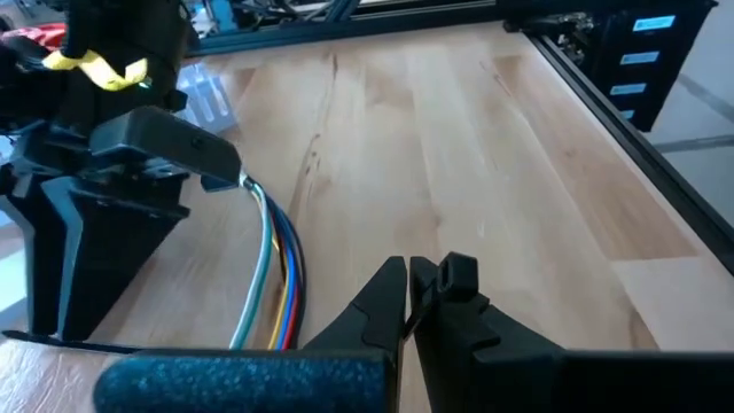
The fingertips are 8.0 cm off the table.
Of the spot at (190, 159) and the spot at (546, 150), the spot at (190, 159) is higher.
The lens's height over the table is 16.9 cm.
